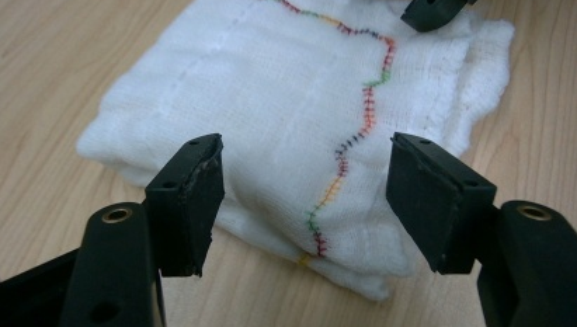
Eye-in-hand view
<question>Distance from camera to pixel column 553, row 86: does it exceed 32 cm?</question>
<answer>no</answer>
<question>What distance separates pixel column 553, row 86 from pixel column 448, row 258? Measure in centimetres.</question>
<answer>about 12.2 cm</answer>
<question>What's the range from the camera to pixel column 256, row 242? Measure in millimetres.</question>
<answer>about 116 mm</answer>
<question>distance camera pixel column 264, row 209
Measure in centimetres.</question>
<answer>about 10.7 cm</answer>
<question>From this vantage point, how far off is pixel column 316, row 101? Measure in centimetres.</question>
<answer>about 12.2 cm</answer>
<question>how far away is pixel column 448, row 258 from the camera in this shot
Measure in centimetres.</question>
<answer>about 7.4 cm</answer>
